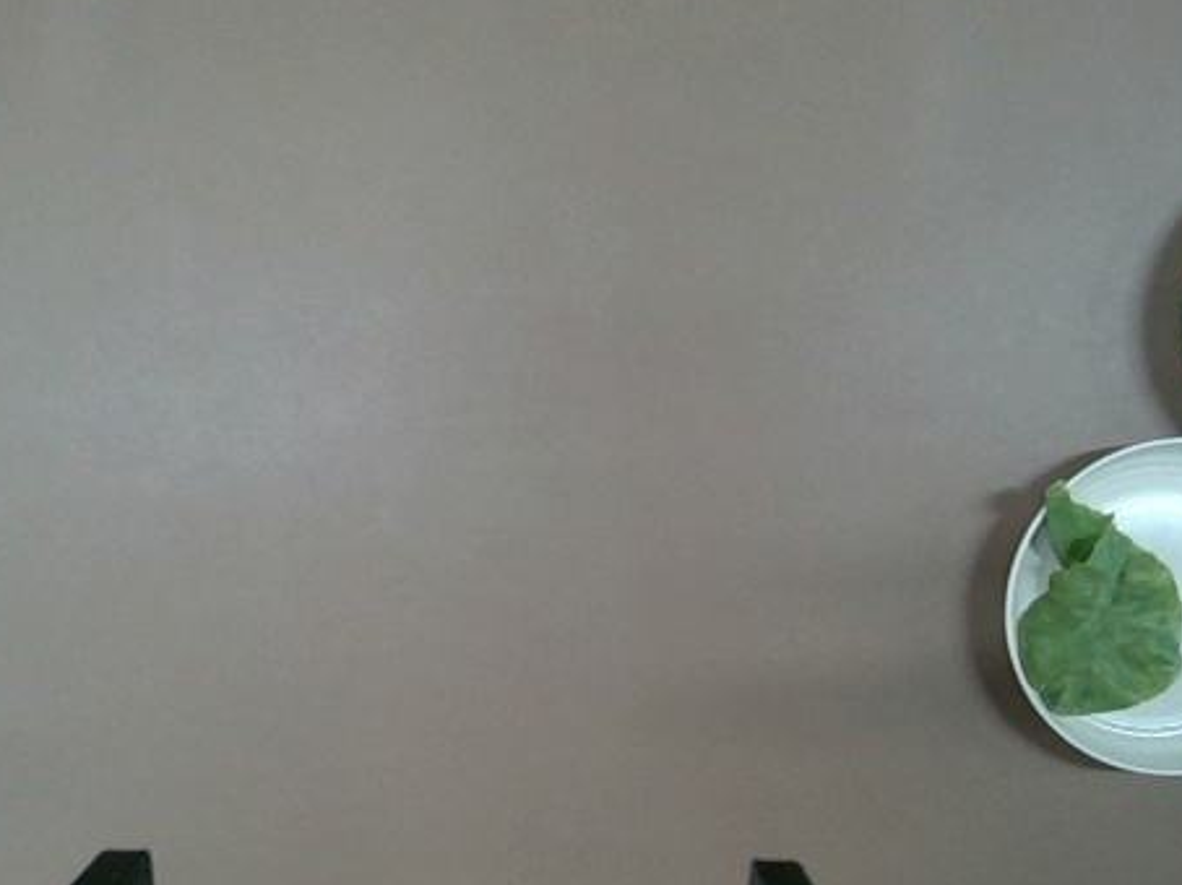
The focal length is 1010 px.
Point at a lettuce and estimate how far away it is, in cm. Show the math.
Position in the image: (1105, 626)
Edge pixels: (1084, 713), (1124, 533)
Span in pixels = sqrt((1124 - 1084)^2 + (713 - 533)^2) = 184 px
Real span ≈ 10.9 cm
Depth = focal length * real span / span in pixels = 1010 * 10.9 / 184 = 59.8 cm
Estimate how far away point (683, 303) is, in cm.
60.5
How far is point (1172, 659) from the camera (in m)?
0.593
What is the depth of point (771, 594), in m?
0.616
